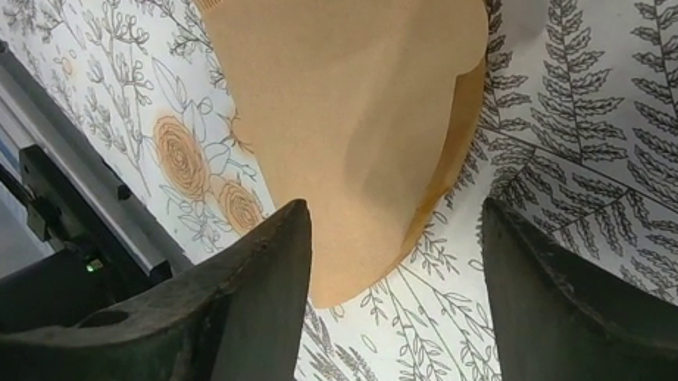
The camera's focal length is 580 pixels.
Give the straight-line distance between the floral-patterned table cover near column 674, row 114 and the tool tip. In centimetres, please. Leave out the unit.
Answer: 7.1
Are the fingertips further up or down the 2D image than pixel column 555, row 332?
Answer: up
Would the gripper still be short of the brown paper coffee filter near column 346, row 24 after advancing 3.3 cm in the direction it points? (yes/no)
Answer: yes
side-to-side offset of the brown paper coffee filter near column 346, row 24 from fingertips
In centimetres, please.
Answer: 1.3 to the left
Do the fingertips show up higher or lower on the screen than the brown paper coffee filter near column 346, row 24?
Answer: lower
